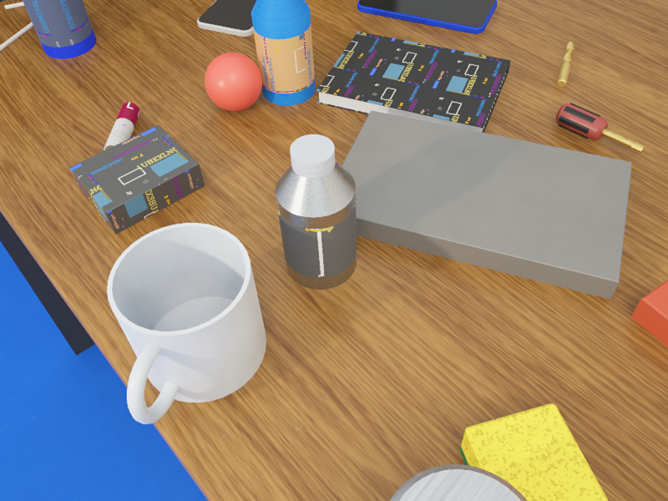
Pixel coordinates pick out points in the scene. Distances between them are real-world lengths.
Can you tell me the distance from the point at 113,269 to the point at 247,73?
11.00 inches

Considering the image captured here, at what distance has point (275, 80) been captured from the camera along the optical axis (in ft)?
2.08

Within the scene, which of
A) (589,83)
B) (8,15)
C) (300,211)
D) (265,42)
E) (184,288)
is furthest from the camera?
(8,15)

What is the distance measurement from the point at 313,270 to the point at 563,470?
0.22 metres

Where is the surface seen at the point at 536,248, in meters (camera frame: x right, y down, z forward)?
(0.156, -0.002, 0.491)

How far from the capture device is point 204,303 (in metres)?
0.49

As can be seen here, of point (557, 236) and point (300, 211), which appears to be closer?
point (300, 211)

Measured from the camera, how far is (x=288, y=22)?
1.927 ft

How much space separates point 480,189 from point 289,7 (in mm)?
242

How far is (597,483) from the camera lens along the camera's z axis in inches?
14.39

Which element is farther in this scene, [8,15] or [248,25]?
[8,15]

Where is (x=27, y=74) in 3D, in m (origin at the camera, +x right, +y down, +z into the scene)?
(-0.341, -0.195, 0.709)

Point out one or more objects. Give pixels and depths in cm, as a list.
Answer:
- screwdriver (590, 125): 58.9 cm
- ball (233, 81): 60.9 cm

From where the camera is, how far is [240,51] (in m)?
0.72

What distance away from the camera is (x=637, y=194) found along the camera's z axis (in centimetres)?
55.6

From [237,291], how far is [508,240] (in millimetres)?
213

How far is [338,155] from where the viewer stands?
603mm

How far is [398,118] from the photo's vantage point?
599 millimetres
